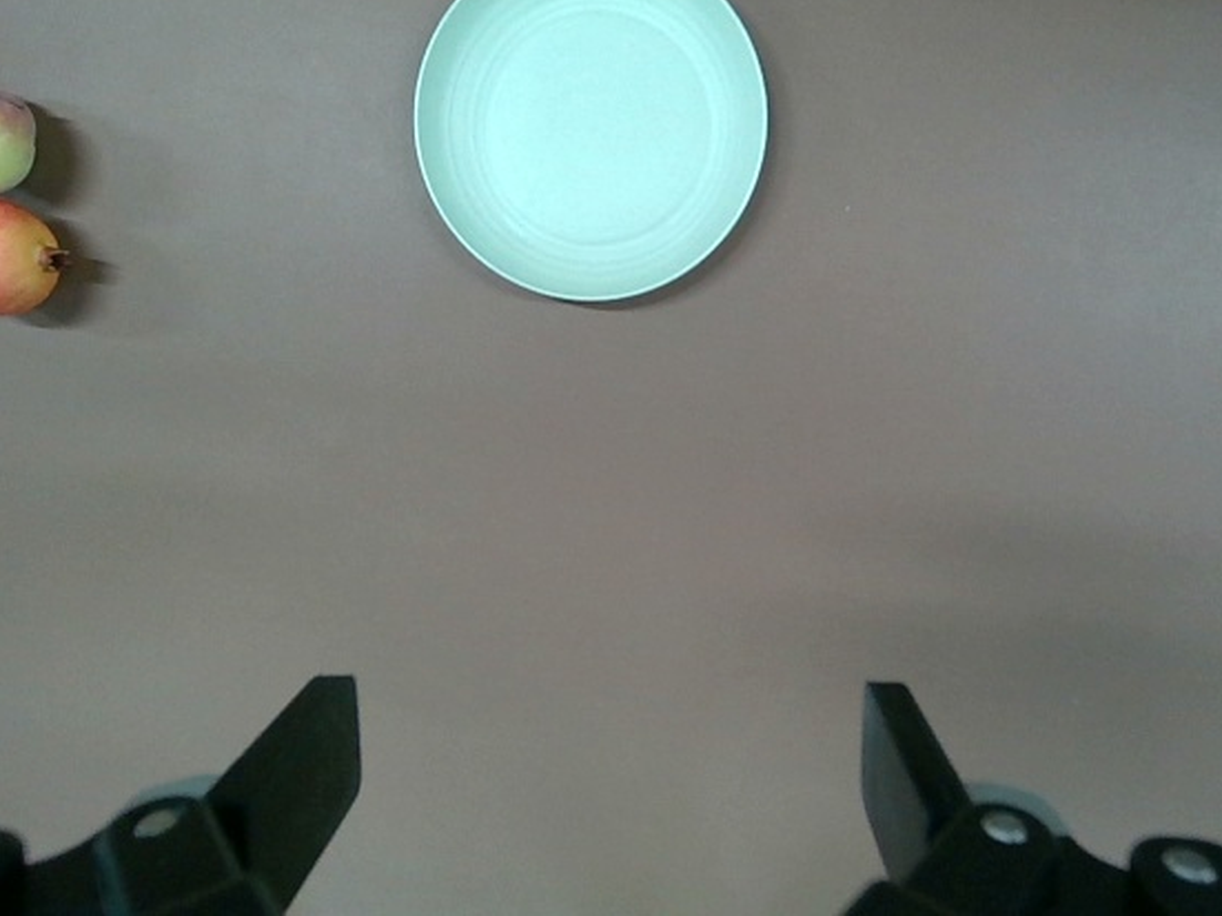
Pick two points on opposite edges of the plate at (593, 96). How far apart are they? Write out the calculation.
Real span ~ 22.9 cm
Opposite edges: (415, 118), (766, 118)
Span in the image = 766 - 415 = 351 px
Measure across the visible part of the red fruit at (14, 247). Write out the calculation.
Real span ~ 7.2 cm
Opposite edges: (14, 205), (14, 313)
Span in the image = 313 - 205 = 108 px
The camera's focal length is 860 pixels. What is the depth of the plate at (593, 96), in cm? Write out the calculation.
Depth = focal length * real span / span in the image = 860 * 22.9 / 351 = 56.1 cm
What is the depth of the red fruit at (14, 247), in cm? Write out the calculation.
Depth = focal length * real span / span in the image = 860 * 7.2 / 108 = 57.3 cm
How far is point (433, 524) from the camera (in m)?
0.615
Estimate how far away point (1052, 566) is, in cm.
59.3
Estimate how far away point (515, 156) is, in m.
0.573
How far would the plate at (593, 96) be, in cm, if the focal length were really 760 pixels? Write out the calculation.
Depth = focal length * real span / span in the image = 760 * 22.9 / 351 = 49.6 cm
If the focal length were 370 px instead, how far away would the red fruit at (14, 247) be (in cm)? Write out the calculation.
Depth = focal length * real span / span in the image = 370 * 7.2 / 108 = 24.7 cm
